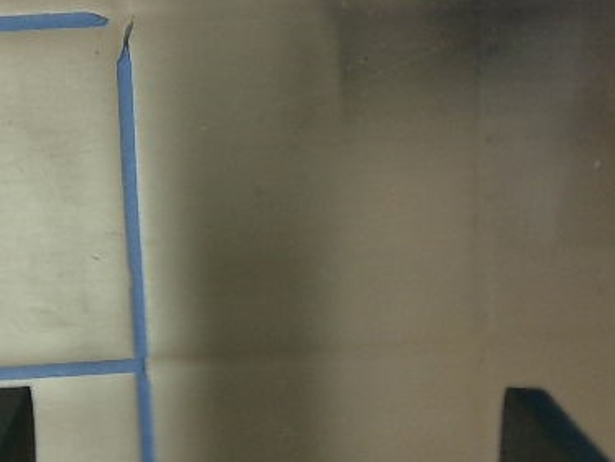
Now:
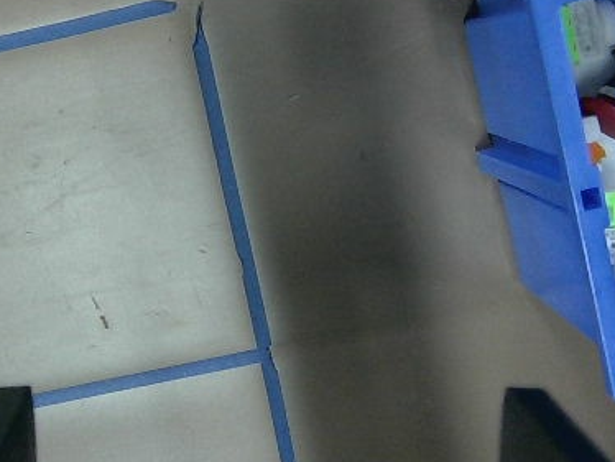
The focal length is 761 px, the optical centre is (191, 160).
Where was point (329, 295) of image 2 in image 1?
[208, 317]
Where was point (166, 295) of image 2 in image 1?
[54, 294]
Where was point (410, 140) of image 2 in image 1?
[305, 184]
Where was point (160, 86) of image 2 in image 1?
[81, 94]
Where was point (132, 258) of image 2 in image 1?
[27, 254]
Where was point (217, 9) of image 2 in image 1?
[147, 31]
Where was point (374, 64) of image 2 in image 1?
[283, 109]
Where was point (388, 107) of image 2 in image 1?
[290, 151]
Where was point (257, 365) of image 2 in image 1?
[131, 375]
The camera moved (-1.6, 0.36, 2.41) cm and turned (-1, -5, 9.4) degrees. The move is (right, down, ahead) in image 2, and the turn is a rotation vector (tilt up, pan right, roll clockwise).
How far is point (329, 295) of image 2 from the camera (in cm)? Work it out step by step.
Match in image 1: (208, 317)
Lens distortion: small
With the camera's turn undone = (208, 317) rotated by (1, 5, -9.4) degrees = (299, 294)
Shift in x = 299 - 329 = -30 px
Pixels from centre = 299 - 191 = 108 px
Depth = (focal length · move right - pixels from centre · move ahead) / shift = (761 · (-1.6) - 108 · 2.41) / (-30) = (-1217.6 - 260.28) / (-30) = -1477.88 / (-30) = 49.3 cm
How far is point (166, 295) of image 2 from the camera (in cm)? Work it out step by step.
Match in image 1: (54, 294)
Lens distortion: small
With the camera's turn undone = (54, 294) rotated by (1, 5, -9.4) degrees = (144, 294)
Shift in x = 144 - 166 = -22 px
Pixels from centre = 144 - 191 = -47 px
Depth = (focal length · move right - pixels from centre · move ahead) / shift = (761 · (-1.6) - (-47) · 2.41) / (-22) = (-1217.6 - (-113.27)) / (-22) = -1104.33 / (-22) = 50.2 cm
